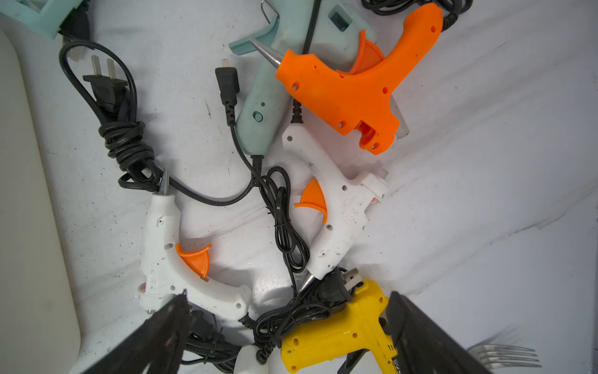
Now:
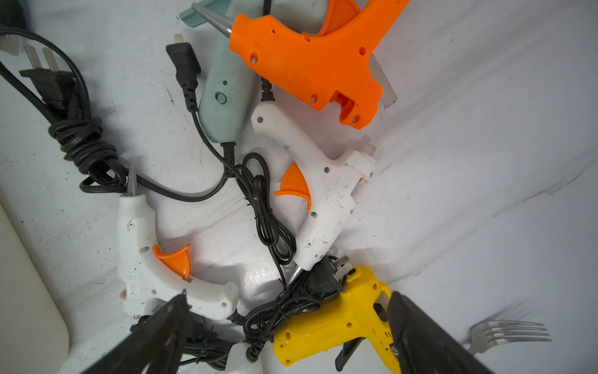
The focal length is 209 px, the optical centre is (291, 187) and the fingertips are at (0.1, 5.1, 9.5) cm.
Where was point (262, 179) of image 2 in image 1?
[284, 190]
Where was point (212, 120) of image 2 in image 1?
[247, 134]
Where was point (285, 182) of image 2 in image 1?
[305, 195]
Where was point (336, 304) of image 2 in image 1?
[343, 315]
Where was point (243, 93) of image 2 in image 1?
[277, 114]
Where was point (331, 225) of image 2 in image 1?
[345, 239]
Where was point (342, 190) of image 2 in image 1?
[357, 207]
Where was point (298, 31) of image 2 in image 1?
[333, 68]
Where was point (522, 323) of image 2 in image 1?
[515, 348]
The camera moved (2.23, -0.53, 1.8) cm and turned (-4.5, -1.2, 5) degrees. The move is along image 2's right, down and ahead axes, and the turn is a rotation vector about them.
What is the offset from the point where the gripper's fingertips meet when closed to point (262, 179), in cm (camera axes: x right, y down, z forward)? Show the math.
Same point in image 1: (284, 190)
Lens distortion: small
Without the rotation = (284, 190) rotated by (4.5, 1.2, -5) degrees = (288, 174)
Shift in x = 288 - 262 = 26 px
Pixels from centre = 288 - 291 = -3 px
Depth = (focal length * move right - pixels from centre * move ahead) / shift = (209 * 2.23 - (-3) * 1.8) / 26 = (466.07 - (-5.4)) / 26 = 471.47 / 26 = 18.1 cm
Right of the camera = (x - centre x) * depth / focal length = (262 - 291) * 18.1 / 209 = -2.5 cm
Down from the camera = (y - centre y) * depth / focal length = (179 - 187) * 18.1 / 209 = -0.7 cm
Offset = (right, down, depth) - fingertips = (-2.5, -0.7, 18.1) - (0.1, 5.1, 9.5) = (-2.6, -5.8, 8.6) cm
If I closed now, would that point be between the fingertips? no
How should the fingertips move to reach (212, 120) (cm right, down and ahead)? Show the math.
Same point in image 1: (247, 134)
Lens distortion: small
Without the rotation = (247, 134) rotated by (4.5, 1.2, -5) degrees = (245, 120)
Shift in x = 245 - 212 = 33 px
Pixels from centre = 245 - 291 = -46 px
Depth = (focal length * move right - pixels from centre * move ahead) / shift = (209 * 2.23 - (-46) * 1.8) / 33 = (466.07 - (-82.8)) / 33 = 548.87 / 33 = 16.6 cm
Right of the camera ~ -6.3 cm
Down from the camera ~ -4.9 cm
Offset = (right, down, depth) - fingertips = (-6.3, -4.9, 16.6) - (0.1, 5.1, 9.5) = (-6.4, -10.0, 7.1) cm
If I closed now, would that point be between the fingertips? no
